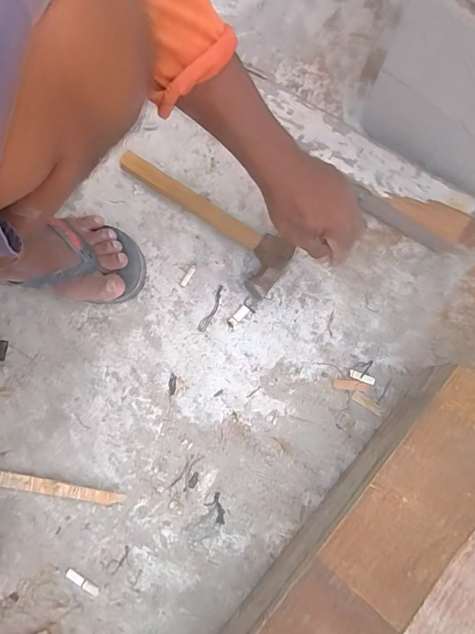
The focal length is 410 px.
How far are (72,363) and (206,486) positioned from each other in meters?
0.220

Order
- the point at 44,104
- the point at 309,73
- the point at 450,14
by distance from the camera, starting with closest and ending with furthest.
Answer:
1. the point at 44,104
2. the point at 450,14
3. the point at 309,73

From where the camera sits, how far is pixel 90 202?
21.67 inches

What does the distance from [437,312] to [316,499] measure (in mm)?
274

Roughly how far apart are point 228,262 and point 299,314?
4.45 inches

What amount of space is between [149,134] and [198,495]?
47.9 centimetres

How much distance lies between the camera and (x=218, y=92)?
32.1 centimetres

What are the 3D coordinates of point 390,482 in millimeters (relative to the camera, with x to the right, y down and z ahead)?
(148, 160, 397)

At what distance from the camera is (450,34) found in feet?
1.305

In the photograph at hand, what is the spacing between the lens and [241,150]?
1.170 ft

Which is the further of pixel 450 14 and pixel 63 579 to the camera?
pixel 63 579

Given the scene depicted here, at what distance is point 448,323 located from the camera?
1.693 feet

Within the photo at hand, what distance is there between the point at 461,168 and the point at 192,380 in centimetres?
41.0

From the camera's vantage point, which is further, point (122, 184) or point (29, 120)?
point (122, 184)

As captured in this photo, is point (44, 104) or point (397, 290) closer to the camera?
point (44, 104)

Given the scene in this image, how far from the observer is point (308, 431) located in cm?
48.9

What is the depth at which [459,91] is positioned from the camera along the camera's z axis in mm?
434

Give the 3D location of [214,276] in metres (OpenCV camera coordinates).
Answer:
(-0.030, -0.052, 0.528)

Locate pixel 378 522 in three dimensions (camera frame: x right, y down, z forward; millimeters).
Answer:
(134, 195, 390)

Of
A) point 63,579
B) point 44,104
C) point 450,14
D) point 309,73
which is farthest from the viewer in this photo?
point 309,73

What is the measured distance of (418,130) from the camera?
50.1cm

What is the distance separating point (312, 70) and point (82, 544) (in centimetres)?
68.4

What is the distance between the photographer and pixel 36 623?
1.454 ft
